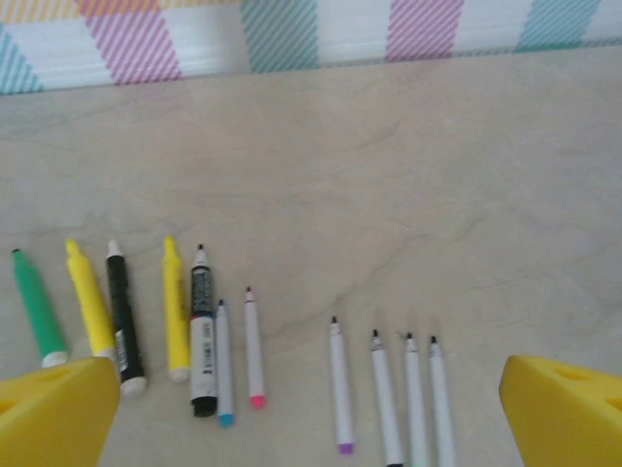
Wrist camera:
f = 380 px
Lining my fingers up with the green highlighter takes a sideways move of 7.8 inches to the left.
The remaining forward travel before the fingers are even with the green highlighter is 6.4 inches.
